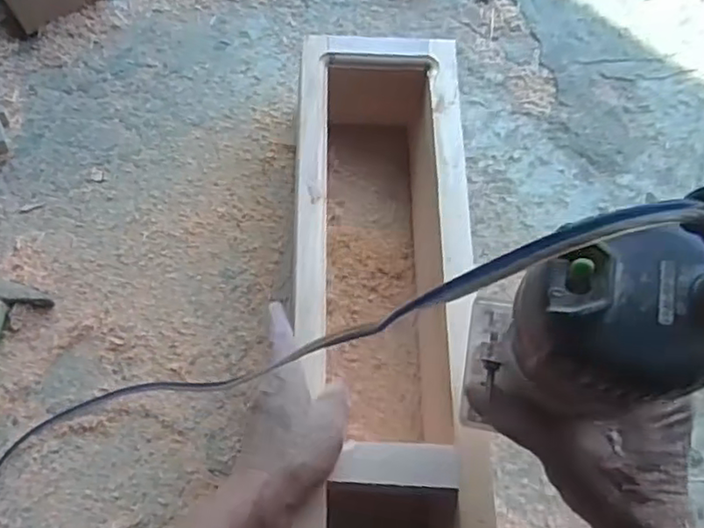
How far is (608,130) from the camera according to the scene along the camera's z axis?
0.762 metres

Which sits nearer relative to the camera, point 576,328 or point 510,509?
point 576,328

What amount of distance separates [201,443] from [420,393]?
0.697 feet

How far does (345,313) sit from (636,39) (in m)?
0.494

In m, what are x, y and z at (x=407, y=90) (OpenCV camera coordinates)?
(0.057, -0.194, 0.739)

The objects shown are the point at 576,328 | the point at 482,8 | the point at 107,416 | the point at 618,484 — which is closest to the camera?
the point at 576,328

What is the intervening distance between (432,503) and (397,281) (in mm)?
216

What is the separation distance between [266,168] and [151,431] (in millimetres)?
307

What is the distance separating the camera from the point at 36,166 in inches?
26.37

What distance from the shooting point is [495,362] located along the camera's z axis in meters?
0.366

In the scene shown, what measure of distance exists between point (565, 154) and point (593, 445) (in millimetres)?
464

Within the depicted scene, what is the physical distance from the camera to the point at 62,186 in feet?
2.180

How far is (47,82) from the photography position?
0.716 metres

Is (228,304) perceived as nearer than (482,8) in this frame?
Yes

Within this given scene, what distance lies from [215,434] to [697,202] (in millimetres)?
477

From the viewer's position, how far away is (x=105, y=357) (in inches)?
23.40

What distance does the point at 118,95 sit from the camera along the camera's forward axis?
72.2 centimetres

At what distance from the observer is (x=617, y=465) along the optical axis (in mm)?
340

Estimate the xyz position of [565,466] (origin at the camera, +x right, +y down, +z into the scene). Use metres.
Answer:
(0.109, 0.107, 0.351)

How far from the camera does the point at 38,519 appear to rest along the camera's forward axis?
0.528 metres

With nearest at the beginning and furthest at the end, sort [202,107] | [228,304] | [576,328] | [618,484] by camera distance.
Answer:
[576,328]
[618,484]
[228,304]
[202,107]

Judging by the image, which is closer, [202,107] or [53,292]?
[53,292]

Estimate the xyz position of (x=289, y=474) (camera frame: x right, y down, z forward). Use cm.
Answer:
(-4.4, 14.1, 41.9)
